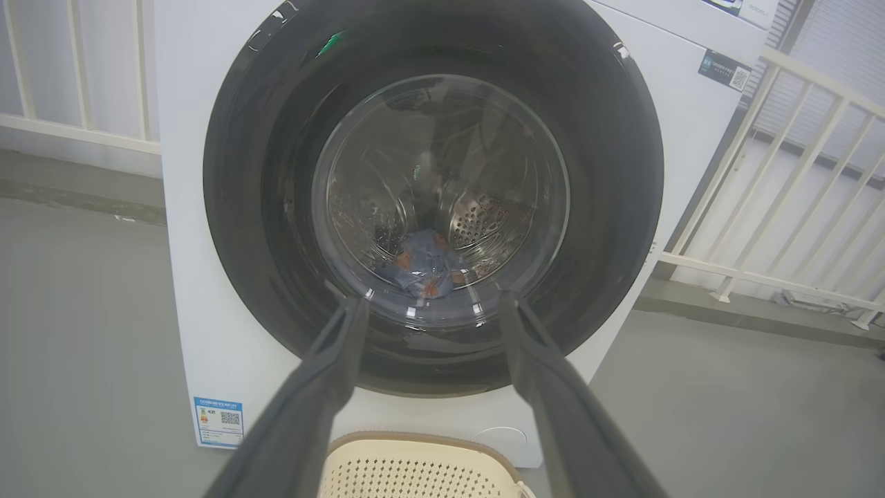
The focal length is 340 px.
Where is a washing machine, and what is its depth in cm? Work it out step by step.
Pixel: (434, 153)
Endpoints: (169, 233), (671, 233)
Span in pixels = 671 - 169 = 502 px
Actual span ≈ 60.5 cm
Depth = focal length × actual span / span in pixels = 340 × 60.5 / 502 = 41.0 cm
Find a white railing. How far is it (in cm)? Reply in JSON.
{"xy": [800, 282], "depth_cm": 158.8}
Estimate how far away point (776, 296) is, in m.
1.619
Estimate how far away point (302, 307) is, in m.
0.392
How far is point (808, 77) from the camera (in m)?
1.169
